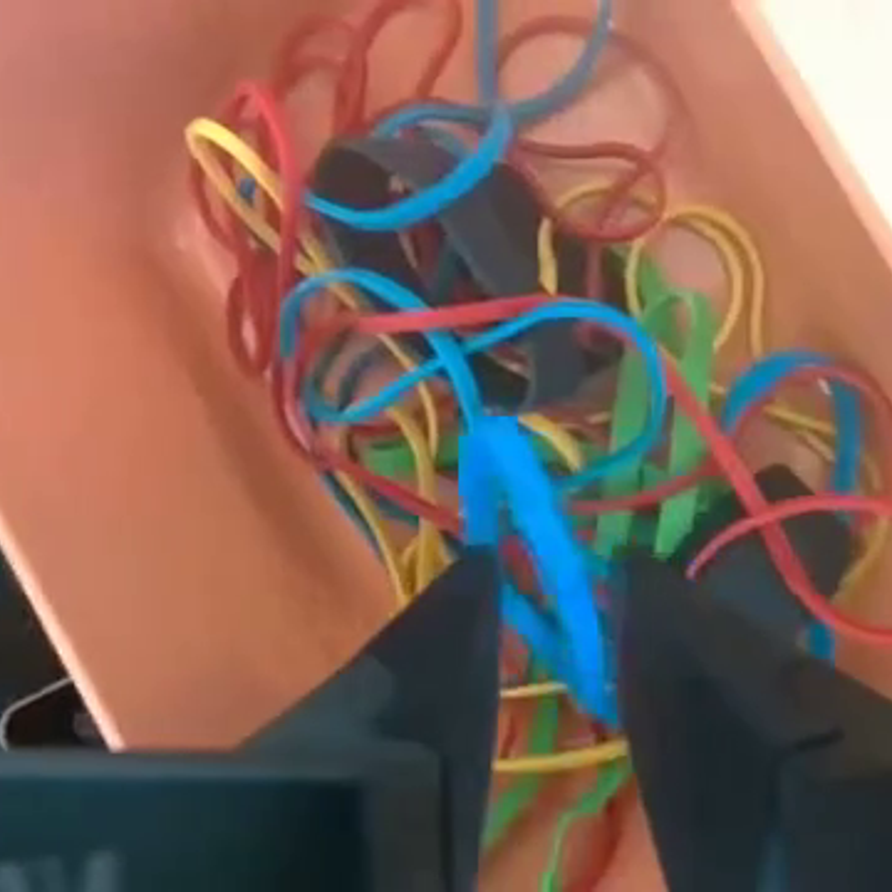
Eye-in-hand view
Sideways move to line up with the orange bin at pixel (8, 110), please. Use millimetres. left by 95 millimeters
In this picture, how far from the camera is the orange bin at pixel (8, 110) (millimetres)? 145 millimeters
Identify whether the end effector should move up or down in the wrist image to point at the orange bin at pixel (8, 110). up
